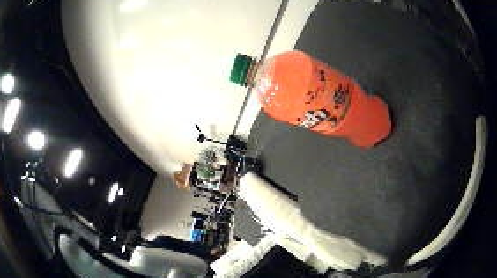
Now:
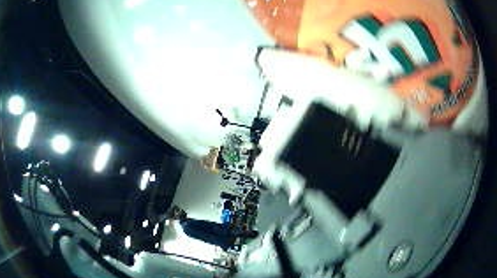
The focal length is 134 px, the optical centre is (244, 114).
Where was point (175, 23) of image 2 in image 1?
[169, 42]
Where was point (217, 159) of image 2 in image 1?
[190, 174]
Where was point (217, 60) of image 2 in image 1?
[202, 80]
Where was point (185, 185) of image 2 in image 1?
[154, 202]
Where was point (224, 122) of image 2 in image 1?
[201, 138]
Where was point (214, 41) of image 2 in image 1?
[202, 63]
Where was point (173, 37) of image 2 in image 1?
[165, 54]
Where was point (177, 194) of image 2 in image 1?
[145, 211]
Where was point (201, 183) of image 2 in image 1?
[171, 201]
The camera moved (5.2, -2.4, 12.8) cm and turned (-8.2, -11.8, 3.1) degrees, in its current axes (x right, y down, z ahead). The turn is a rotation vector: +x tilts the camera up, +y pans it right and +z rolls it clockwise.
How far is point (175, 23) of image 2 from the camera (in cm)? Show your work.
Same point in image 1: (169, 42)
Lens distortion: too large to triangulate
Depth ≈ 72.3 cm
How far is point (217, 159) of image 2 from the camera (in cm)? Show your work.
Same point in image 1: (190, 174)
Lens distortion: too large to triangulate
Depth ≈ 256.3 cm
